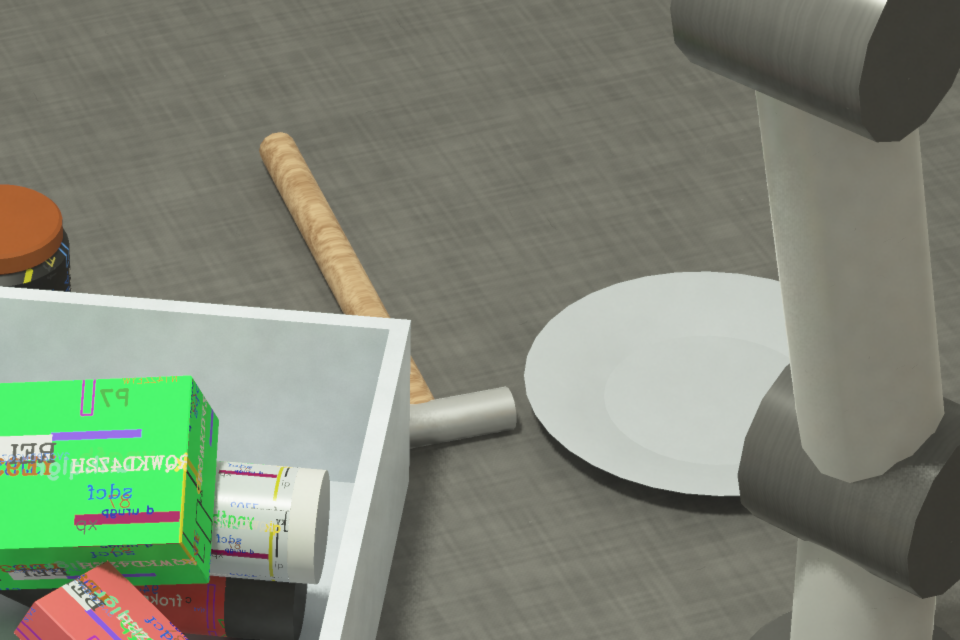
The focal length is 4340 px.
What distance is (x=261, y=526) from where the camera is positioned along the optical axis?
2427 millimetres

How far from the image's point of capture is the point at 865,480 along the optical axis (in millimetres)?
2317

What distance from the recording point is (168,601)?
248.4 cm

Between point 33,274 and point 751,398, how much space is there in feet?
1.492

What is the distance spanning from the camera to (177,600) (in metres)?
2.483

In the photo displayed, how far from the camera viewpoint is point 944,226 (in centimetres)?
288.4

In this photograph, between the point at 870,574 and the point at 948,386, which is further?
the point at 948,386

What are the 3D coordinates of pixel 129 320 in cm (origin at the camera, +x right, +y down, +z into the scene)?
(-20.9, 0.0, 258.8)

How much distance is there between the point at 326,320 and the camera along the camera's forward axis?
8.452ft

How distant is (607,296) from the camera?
9.120ft

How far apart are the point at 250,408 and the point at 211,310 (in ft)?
0.233

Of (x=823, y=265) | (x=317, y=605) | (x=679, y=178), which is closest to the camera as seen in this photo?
(x=823, y=265)

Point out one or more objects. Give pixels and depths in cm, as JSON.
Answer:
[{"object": "hammer", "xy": [366, 301], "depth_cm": 275.7}]

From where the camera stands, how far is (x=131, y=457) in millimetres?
2369

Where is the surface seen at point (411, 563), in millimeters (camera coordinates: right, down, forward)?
(-41, 145, 2582)

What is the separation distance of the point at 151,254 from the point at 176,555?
1.675ft

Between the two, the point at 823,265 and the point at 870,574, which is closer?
the point at 823,265

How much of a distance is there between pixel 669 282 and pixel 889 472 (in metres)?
0.504
